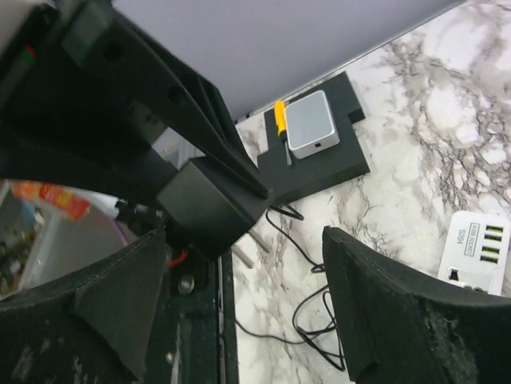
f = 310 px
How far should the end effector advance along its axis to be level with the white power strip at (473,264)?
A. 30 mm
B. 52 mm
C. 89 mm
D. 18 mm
B.
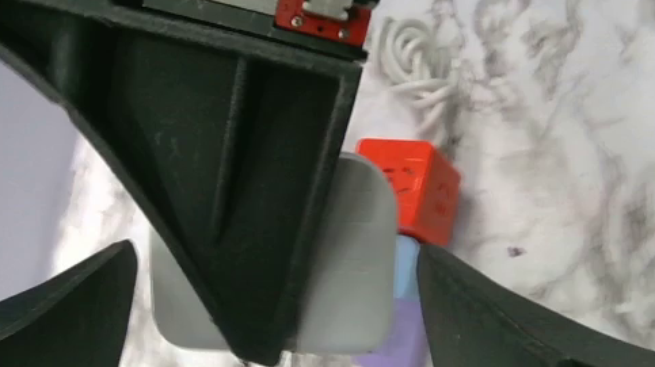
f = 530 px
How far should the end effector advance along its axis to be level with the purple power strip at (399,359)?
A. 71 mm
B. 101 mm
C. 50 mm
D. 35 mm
A.
